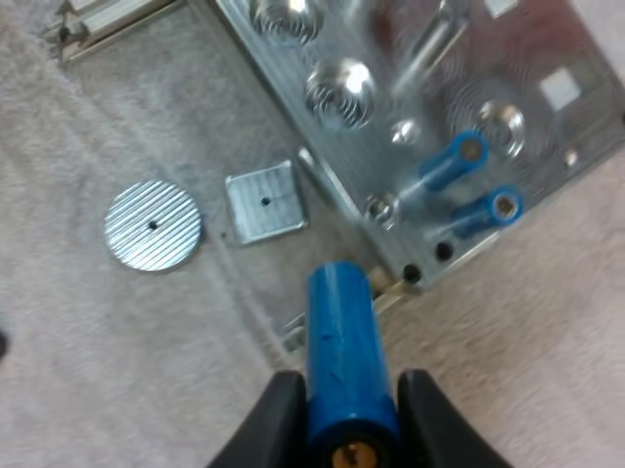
### Counting sideways only, which of the ribbed disc or the blue cylinder seen at (x=467, y=153) sits farther from the right side of the frame?
the ribbed disc

### Suppose the right side of the image were blacked out. Would the ribbed disc be hidden?
no

### To slide the blue cylinder seen at (x=467, y=153) away from the metal fixture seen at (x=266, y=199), which way should I push it, right or left, from the camera's view?
right

